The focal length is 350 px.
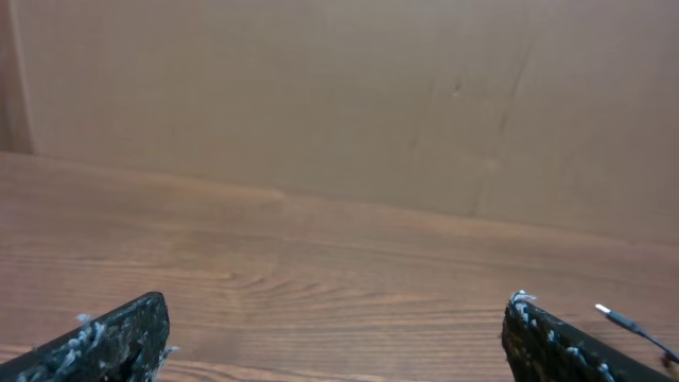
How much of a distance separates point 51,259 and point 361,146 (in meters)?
0.455

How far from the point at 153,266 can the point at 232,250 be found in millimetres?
93

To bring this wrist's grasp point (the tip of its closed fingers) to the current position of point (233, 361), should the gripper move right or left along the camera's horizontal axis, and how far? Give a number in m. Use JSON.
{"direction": "left", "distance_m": 0.094}

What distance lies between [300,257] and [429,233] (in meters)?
0.232

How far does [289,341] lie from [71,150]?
21.50 inches

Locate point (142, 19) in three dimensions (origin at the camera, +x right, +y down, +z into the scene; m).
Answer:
(-0.305, -0.265, 0.526)

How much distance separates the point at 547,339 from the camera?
7.6 cm

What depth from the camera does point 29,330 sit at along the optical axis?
0.299 metres

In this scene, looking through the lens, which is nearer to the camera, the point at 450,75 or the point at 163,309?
the point at 163,309

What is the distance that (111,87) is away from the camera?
56.3cm

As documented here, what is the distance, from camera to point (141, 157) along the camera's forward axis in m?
0.609

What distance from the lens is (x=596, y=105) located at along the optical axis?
59.7 centimetres

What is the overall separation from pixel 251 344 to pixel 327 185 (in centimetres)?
35.5

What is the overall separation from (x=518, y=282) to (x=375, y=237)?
0.699 ft

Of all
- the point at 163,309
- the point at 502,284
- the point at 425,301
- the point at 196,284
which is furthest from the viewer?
the point at 502,284

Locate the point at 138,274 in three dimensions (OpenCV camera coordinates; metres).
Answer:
(-0.225, 0.092, 0.382)

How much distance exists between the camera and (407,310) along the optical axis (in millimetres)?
399

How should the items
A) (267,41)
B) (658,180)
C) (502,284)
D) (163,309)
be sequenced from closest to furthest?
(163,309) → (502,284) → (267,41) → (658,180)

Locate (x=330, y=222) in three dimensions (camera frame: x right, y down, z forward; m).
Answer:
(-0.016, 0.049, 0.559)

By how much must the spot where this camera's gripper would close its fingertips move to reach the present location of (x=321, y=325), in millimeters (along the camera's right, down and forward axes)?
(-18, 105, 263)

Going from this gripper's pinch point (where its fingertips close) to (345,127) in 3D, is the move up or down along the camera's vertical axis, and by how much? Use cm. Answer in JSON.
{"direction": "up", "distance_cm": 14.4}

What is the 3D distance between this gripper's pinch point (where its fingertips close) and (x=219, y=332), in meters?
0.279

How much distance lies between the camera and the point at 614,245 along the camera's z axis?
2.128ft

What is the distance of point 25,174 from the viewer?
543 mm

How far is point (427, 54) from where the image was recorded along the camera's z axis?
1.833 feet

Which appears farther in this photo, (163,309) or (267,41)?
(267,41)

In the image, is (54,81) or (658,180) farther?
(658,180)
